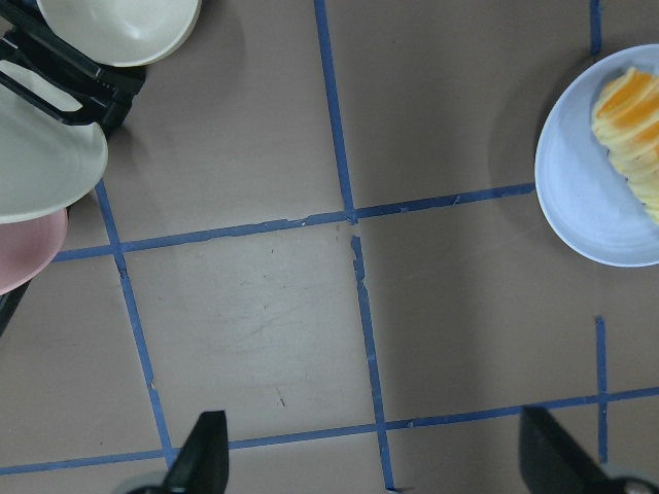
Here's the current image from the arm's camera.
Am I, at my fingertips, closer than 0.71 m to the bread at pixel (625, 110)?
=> yes
